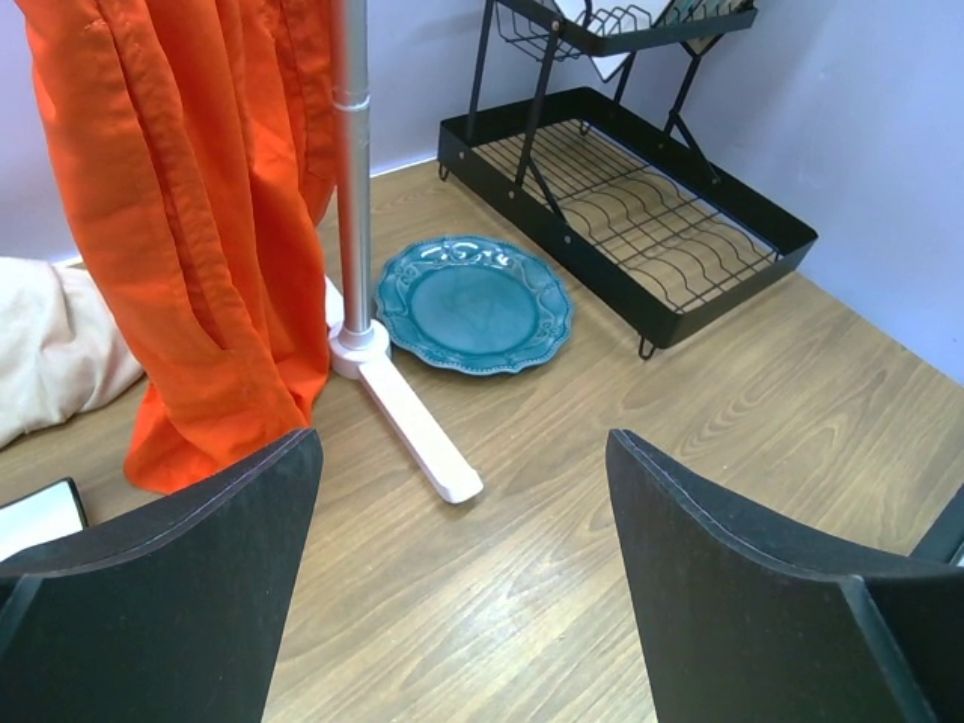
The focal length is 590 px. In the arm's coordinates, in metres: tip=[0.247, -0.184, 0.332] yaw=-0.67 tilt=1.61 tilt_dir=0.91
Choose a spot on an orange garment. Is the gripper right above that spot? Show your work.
Orange garment: at (161, 127)
Where the gripper would land: (409, 720)
Error right in the picture ≈ -0.110 m
Error up in the picture ≈ 0.112 m
Picture right, in the arm's axes = (cos(yaw), sin(yaw)) = (cos(-0.67), sin(-0.67)) = (0.784, -0.621)
Picture up, in the arm's axes = (-sin(yaw), cos(yaw)) = (0.621, 0.784)
Move = error right * picture right + error up * picture up = -0.110 * (0.784, -0.621) + 0.112 * (0.621, 0.784) = (-0.017, 0.156) m
Target = tip + move = (0.247, -0.184) + (-0.017, 0.156) = (0.230, -0.028) m
Distance to move = sqrt((-0.017)^2 + 0.156^2) = 0.157 m
Lined up (within 0.02 m)? 0.157 >= 0.02, so no
